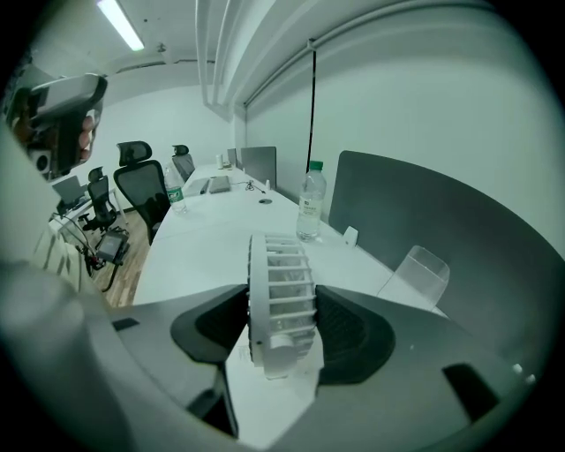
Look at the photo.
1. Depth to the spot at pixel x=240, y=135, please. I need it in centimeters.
The camera is 198.8 cm from the spot at pixel x=240, y=135.
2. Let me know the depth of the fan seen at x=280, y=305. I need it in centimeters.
It's about 7.8 cm away.
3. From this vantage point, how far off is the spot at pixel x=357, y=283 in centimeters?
Roughly 25.6 cm from the viewpoint.
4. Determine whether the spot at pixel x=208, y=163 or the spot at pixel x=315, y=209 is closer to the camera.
The closer one is the spot at pixel x=315, y=209.
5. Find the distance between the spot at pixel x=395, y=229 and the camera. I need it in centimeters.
That's 23.8 cm.
